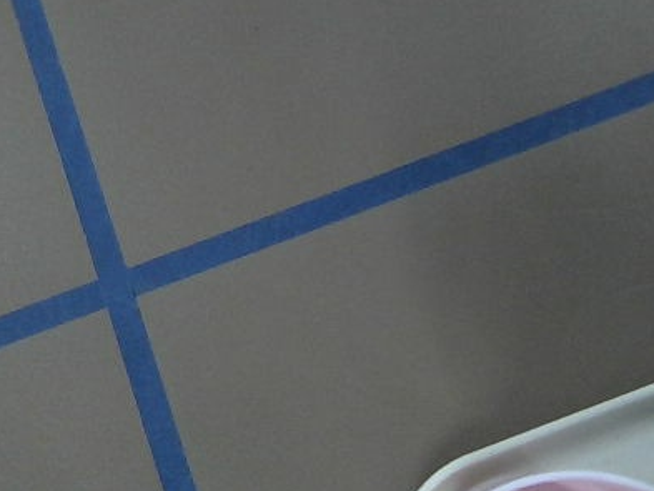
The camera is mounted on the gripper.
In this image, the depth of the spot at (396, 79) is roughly 26.3 cm.
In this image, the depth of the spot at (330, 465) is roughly 24.2 cm.
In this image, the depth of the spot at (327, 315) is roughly 25.1 cm.
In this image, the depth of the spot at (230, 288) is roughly 25.6 cm.
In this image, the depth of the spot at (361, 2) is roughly 26.9 cm.
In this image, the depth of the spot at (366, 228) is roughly 25.5 cm.
